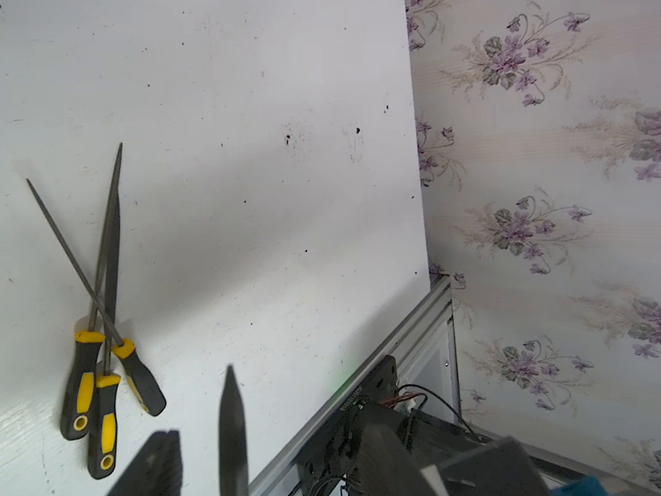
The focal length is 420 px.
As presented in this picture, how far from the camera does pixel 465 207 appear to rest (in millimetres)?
710

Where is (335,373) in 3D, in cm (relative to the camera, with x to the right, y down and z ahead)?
(0.1, 13.4, 50.1)

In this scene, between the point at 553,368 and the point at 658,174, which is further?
the point at 553,368

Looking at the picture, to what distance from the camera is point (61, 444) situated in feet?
0.830

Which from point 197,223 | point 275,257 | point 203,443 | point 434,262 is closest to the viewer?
point 197,223

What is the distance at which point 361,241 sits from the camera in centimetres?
52.5

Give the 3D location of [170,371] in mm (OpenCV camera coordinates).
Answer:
(-124, 88, 313)

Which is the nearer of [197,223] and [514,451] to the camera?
[514,451]

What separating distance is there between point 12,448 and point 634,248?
701 millimetres

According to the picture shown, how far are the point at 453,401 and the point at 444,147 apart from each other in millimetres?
429

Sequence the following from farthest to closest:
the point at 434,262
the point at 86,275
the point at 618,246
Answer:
the point at 434,262, the point at 618,246, the point at 86,275

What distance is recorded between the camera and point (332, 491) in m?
0.494

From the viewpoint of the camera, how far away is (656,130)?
551mm

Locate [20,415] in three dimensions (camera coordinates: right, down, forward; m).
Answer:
(-0.183, 0.092, 0.231)

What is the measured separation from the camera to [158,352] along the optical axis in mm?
303

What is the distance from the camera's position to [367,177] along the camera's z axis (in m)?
0.523

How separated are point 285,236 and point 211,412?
161 millimetres

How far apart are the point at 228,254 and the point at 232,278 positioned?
2.0cm

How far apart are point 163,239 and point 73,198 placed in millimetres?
70

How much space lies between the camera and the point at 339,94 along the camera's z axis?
461 mm

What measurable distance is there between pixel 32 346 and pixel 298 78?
310 mm

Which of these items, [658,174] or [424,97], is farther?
[424,97]

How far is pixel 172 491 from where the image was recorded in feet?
0.294
